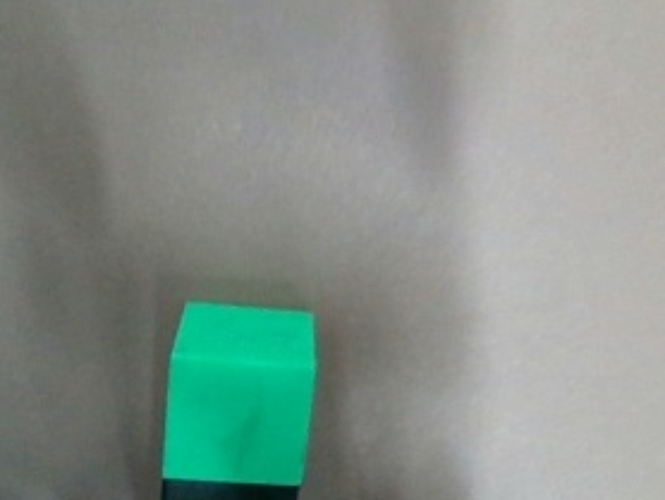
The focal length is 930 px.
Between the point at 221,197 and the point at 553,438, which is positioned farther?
the point at 553,438

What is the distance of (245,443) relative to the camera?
0.228 m

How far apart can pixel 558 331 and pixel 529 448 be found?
3.9cm

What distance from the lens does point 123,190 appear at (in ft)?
0.820

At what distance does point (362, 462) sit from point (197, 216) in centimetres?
8.9

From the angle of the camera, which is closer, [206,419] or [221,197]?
[206,419]

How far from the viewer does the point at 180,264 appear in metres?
0.257

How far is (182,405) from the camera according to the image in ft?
0.734

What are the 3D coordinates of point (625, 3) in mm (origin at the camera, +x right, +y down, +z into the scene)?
(78, -66, 238)

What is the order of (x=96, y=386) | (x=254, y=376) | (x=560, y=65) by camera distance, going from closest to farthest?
(x=254, y=376)
(x=560, y=65)
(x=96, y=386)

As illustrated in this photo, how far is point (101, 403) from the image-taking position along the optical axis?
26.9 centimetres

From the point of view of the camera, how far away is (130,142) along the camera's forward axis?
0.246 meters

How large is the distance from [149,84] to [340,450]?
0.385 ft

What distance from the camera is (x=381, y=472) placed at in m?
0.280

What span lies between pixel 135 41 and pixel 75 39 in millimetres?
14

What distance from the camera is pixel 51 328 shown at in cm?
26.1

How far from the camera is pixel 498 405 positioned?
0.901 ft

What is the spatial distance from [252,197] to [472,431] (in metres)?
0.097

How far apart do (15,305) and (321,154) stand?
0.091m

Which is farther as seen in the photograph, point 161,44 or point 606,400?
point 606,400

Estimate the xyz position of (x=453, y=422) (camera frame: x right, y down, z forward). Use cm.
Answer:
(3.7, 5.2, 27.6)

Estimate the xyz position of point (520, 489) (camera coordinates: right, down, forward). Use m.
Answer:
(0.059, 0.075, 0.284)

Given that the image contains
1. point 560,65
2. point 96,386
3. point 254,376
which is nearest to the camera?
point 254,376
